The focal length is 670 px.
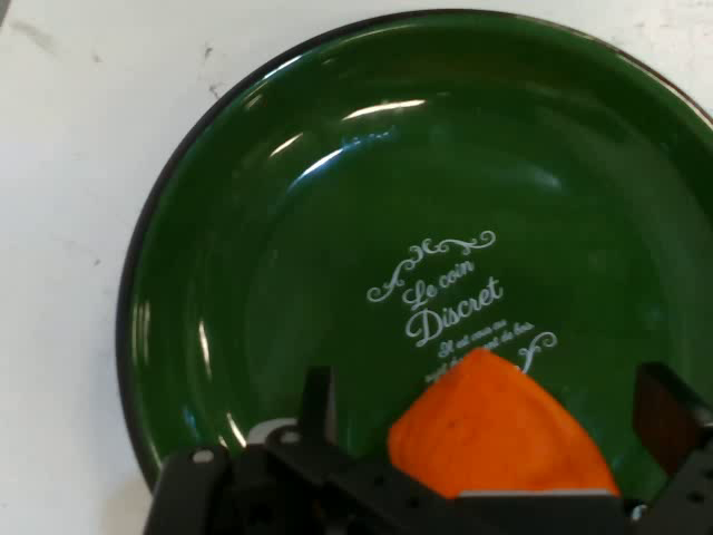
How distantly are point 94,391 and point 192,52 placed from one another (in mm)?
143

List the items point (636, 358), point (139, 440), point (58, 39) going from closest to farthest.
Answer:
point (139, 440), point (636, 358), point (58, 39)

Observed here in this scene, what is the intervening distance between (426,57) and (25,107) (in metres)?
0.164

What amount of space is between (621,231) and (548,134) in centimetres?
4.5

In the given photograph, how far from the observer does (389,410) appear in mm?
239

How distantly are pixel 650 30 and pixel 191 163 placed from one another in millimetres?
196

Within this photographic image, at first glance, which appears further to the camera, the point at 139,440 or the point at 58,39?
the point at 58,39

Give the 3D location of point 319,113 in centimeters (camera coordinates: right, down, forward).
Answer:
(-1.4, -5.9, 25.7)

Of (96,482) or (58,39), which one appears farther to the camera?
(58,39)

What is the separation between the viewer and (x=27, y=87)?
0.281 meters

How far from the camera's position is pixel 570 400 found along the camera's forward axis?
0.784 ft

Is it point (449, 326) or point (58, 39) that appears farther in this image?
point (58, 39)

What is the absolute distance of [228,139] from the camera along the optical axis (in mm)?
243

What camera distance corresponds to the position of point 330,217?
0.843 feet

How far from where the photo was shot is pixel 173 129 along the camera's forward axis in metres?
0.274

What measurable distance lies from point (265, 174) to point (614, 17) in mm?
162

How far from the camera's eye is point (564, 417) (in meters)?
0.182

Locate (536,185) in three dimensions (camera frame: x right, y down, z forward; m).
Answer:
(0.068, -0.031, 0.258)

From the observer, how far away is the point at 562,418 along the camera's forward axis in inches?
7.16

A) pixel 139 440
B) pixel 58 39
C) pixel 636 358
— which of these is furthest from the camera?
pixel 58 39

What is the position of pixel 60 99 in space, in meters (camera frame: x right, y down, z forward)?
(-0.122, -0.069, 0.279)

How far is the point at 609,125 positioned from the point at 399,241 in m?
0.088

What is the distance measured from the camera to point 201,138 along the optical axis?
0.778 feet
